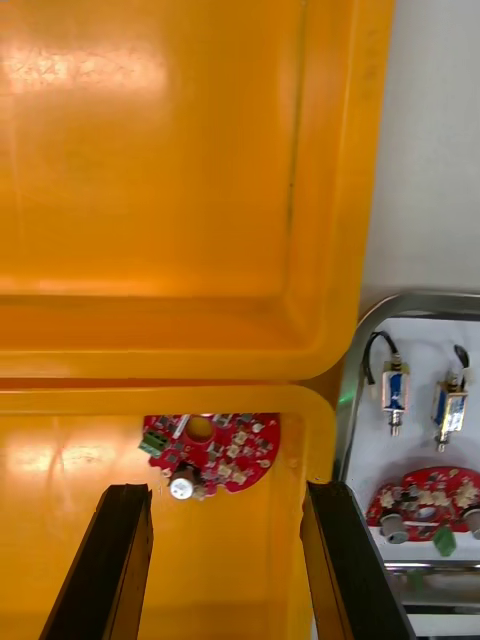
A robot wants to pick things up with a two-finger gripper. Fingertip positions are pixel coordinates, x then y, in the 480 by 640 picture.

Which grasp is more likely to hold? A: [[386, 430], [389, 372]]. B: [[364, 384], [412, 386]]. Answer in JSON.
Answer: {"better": "B", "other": "finger_hits_object"}

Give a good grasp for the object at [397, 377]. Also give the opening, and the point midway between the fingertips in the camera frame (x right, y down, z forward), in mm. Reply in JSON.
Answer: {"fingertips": [[361, 394], [416, 392]], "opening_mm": 38, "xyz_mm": [106, 55, 262]}

